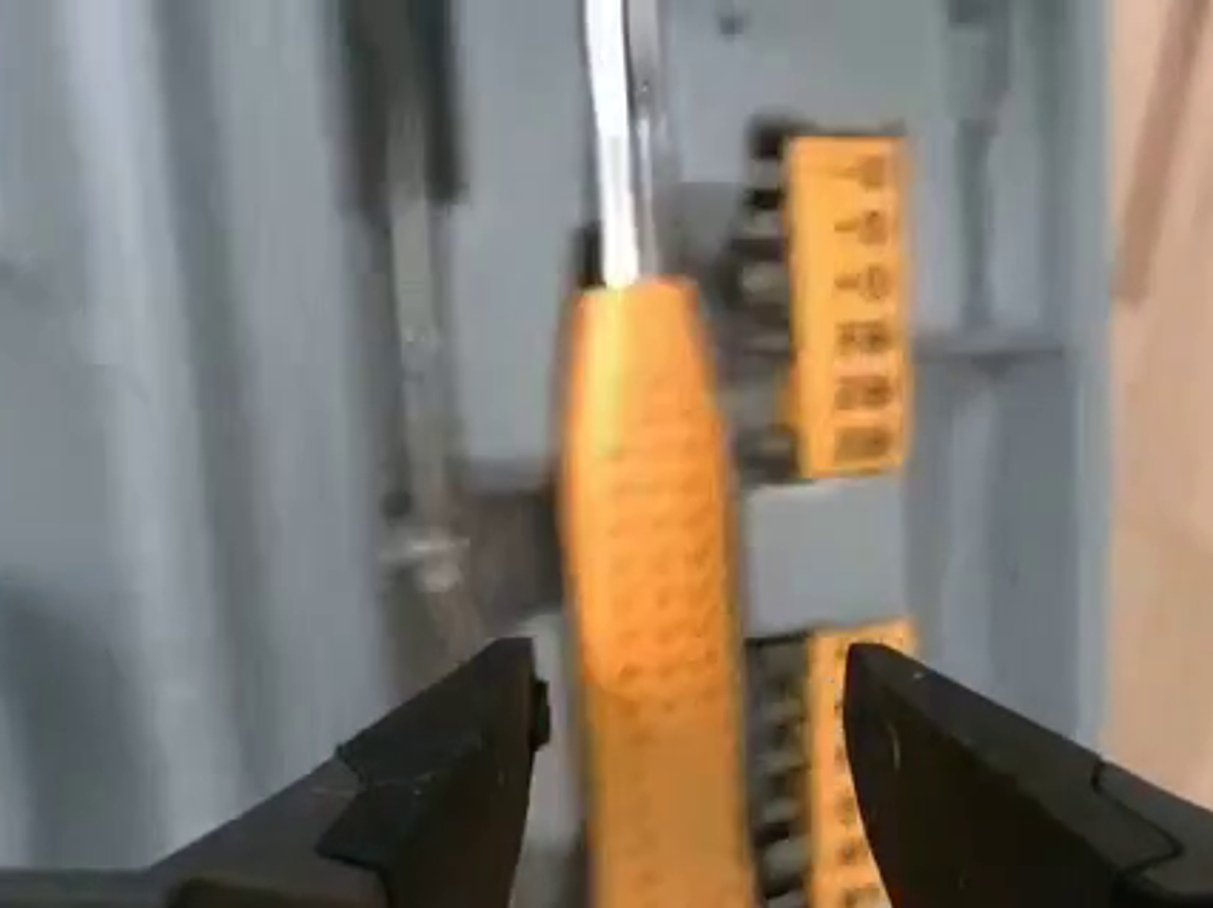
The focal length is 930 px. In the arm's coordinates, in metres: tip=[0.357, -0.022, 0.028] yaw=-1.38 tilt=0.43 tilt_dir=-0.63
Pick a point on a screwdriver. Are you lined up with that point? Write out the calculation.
Screwdriver: at (647, 473)
Where the gripper would land: (676, 670)
Error right in the picture ≈ -0.003 m
Error up in the picture ≈ 0.025 m
Picture right, in the arm's axes = (cos(yaw), sin(yaw)) = (cos(-1.38), sin(-1.38)) = (0.190, -0.982)
Picture up, in the arm's axes = (-sin(yaw), cos(yaw)) = (0.982, 0.190)
Move = error right × picture right + error up × picture up = -0.003 × (0.190, -0.982) + 0.025 × (0.982, 0.190) = (0.024, 0.008) m
Goal = tip + move = (0.357, -0.022) + (0.024, 0.008) = (0.381, -0.014) m
Length of the move = √(0.024² + 0.008²) = 0.025 m
Lined up (within 0.02 m)? 0.025 ≥ 0.02, so no
